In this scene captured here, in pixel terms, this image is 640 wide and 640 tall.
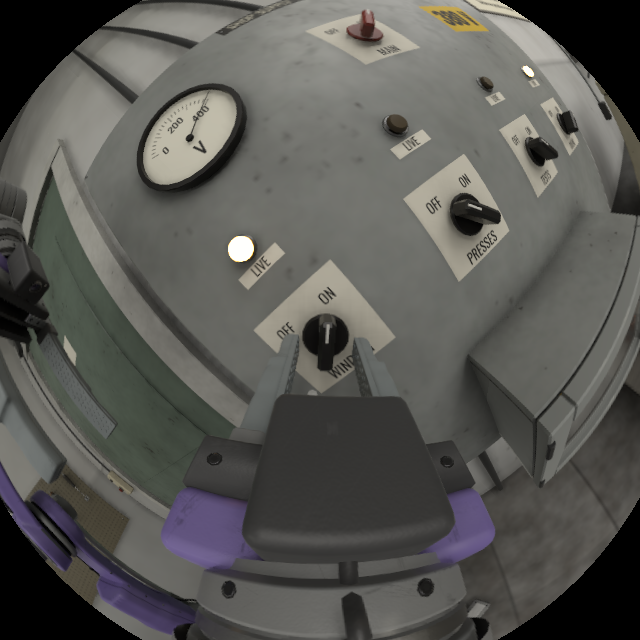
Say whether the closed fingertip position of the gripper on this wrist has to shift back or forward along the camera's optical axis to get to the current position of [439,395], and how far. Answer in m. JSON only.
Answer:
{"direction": "forward", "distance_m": 0.047}

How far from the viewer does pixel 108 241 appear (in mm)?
271

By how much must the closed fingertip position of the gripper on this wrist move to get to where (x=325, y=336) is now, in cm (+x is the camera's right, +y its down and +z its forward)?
(-0.1, -0.8, -1.1)

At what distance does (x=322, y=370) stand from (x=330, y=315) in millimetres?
43

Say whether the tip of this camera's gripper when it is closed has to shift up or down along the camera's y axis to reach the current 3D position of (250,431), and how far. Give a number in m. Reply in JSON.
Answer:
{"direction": "down", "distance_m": 0.020}

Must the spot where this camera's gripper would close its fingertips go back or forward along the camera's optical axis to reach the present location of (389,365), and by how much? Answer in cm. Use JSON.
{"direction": "forward", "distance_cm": 3.3}

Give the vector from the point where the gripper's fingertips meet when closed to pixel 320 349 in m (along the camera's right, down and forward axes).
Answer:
(-0.004, 0.002, -0.006)

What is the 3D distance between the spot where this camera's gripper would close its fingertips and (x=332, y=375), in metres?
0.05

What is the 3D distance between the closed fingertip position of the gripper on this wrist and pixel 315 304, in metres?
0.04

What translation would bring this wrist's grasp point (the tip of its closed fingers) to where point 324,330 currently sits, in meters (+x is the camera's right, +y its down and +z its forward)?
(-0.001, -0.012, -0.012)

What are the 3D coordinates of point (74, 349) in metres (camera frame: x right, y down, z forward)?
(-0.741, 0.089, 0.360)

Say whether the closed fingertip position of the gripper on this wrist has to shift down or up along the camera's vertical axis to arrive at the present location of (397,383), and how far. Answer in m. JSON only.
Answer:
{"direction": "down", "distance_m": 0.045}

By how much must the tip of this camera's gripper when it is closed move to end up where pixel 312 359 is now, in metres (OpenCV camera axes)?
(-0.011, 0.016, 0.030)

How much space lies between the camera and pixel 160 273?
6.75 inches

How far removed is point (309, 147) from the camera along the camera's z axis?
0.14 meters

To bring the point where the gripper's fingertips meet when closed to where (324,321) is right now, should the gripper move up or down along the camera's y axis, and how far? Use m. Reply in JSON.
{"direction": "up", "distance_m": 0.019}

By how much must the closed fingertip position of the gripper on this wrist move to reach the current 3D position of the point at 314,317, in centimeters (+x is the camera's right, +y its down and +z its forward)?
(-0.9, -2.2, 1.1)

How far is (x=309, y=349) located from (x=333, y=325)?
0.136ft

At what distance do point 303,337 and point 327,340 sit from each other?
3.3 cm

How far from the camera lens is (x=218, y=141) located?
0.422ft
